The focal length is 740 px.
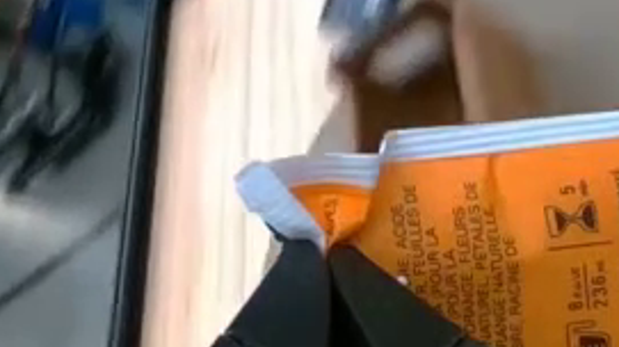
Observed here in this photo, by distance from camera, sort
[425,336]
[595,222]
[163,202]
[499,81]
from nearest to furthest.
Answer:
[425,336] → [595,222] → [499,81] → [163,202]

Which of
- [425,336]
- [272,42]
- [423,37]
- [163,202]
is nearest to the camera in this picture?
[425,336]

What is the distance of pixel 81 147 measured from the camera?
3.38m

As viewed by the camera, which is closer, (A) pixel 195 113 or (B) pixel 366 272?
(B) pixel 366 272

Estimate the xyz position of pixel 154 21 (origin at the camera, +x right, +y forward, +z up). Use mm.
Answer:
(-156, 725, 152)

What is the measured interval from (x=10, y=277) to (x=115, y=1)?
147.3cm

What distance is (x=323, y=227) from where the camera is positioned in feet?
0.36

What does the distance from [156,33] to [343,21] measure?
0.964 feet

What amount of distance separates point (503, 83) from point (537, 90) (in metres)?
0.03

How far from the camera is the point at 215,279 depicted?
1.655ft

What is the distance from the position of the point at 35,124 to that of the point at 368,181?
130.60 inches

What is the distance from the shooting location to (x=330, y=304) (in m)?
0.09

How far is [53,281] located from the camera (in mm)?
3063

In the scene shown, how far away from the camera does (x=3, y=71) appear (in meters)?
2.90

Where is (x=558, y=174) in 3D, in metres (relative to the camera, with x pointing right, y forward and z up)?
(0.039, 0.118, 0.000)

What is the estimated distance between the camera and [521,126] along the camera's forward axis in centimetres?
11.9

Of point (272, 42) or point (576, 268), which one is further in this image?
point (272, 42)

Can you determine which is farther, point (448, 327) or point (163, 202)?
point (163, 202)

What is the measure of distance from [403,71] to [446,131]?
0.26 metres

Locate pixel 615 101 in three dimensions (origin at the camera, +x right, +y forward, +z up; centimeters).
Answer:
(12.5, 31.2, 3.0)

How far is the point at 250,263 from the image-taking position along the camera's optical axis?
47.9 cm

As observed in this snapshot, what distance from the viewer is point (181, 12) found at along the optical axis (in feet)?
2.34

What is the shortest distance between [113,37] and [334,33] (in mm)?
3070
